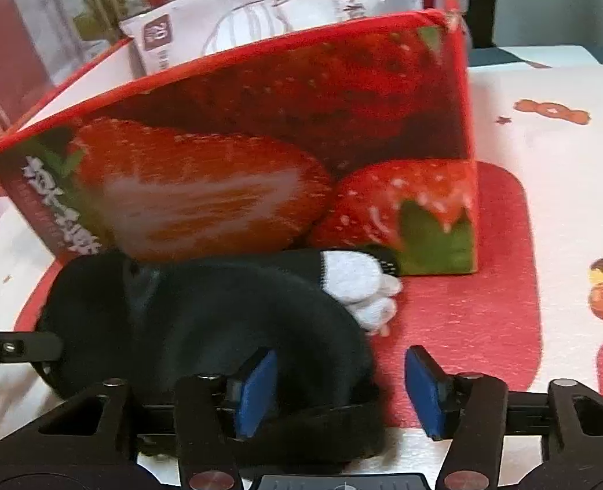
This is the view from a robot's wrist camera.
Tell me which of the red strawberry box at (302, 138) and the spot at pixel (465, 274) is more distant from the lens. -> The spot at pixel (465, 274).
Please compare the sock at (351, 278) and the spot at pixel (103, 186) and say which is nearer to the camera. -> The sock at (351, 278).
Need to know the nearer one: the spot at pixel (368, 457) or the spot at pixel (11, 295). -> The spot at pixel (368, 457).
